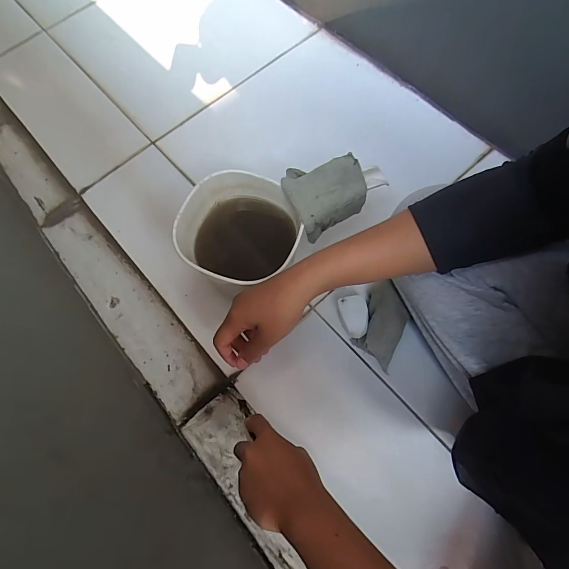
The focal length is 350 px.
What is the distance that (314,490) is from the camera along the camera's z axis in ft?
1.057

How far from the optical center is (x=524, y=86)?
2.417 feet

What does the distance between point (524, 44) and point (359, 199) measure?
56.7 cm

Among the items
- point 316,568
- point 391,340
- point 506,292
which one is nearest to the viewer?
point 316,568

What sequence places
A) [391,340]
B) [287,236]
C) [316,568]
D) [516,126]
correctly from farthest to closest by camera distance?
[516,126] → [287,236] → [391,340] → [316,568]

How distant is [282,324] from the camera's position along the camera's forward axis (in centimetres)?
35.3

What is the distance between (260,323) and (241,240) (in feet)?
0.786

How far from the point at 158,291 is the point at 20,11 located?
2.325 feet

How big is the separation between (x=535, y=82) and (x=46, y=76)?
961mm

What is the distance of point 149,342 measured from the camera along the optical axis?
0.504 metres

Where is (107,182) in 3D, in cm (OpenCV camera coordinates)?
(-29.0, -16.7, 57.9)

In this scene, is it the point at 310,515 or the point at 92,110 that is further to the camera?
the point at 92,110

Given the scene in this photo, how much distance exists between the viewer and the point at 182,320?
49.5 centimetres

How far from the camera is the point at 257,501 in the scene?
1.056 ft

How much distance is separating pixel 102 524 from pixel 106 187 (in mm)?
470

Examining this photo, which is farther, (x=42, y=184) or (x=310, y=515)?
(x=42, y=184)

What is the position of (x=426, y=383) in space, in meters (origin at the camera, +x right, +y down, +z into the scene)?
(0.179, 0.124, 0.444)

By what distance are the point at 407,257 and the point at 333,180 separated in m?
0.151

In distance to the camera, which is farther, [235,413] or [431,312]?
[235,413]

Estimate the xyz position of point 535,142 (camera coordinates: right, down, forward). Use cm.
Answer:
(57.5, -32.5, 81.1)

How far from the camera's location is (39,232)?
0.572 m

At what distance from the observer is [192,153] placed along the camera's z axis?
60.0 cm

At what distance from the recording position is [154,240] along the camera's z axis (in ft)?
1.778
